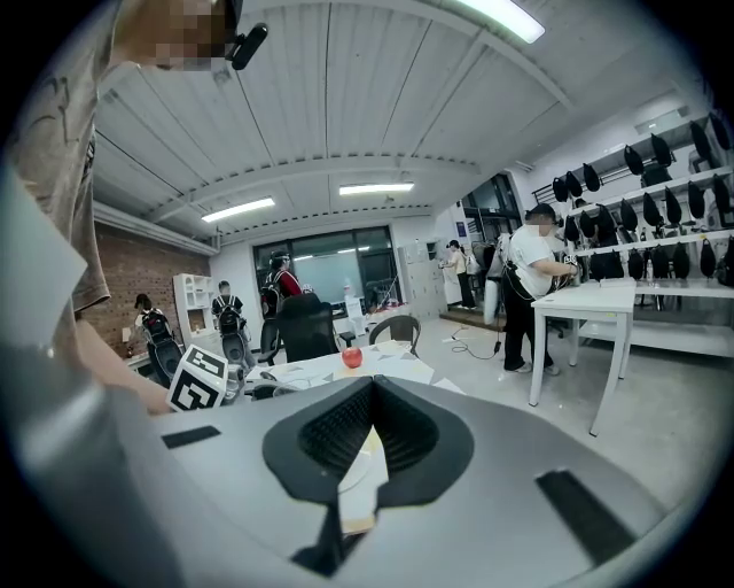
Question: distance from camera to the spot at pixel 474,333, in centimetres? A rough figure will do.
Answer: 253 centimetres

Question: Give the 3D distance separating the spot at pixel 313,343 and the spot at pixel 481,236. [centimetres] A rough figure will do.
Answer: 583 centimetres

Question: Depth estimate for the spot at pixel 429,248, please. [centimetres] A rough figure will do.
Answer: 402 centimetres

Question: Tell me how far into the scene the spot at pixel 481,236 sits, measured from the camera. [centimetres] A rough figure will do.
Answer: 496 centimetres

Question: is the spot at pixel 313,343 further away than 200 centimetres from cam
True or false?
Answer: false

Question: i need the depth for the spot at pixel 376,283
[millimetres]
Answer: 4238 millimetres

